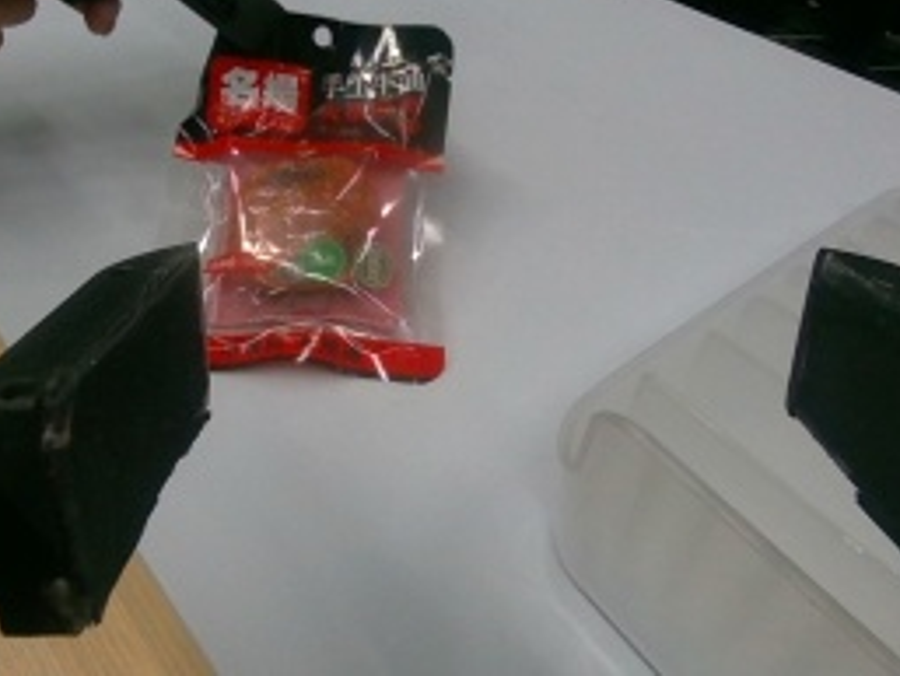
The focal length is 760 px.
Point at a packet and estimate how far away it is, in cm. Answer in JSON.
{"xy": [313, 127], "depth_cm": 31.6}
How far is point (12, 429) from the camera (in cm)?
6.1
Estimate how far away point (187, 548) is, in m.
0.23
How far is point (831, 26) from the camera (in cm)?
189.8
